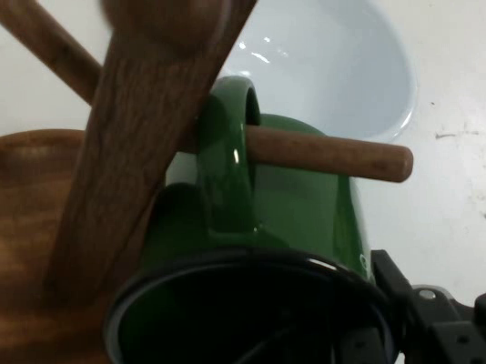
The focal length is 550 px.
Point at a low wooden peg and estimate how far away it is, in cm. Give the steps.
Pixel: (339, 156)
Endpoints: (247, 143), (412, 166)
Size in pixels = √((412 − 247)² + (166 − 143)²) = 167 px
True size ≈ 4.8 cm
Distance = focal length × true size / size in pixels = 550 × 4.8 / 167 = 15.8 cm
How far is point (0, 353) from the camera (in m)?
0.230
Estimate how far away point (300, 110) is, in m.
0.366
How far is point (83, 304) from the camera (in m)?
0.253
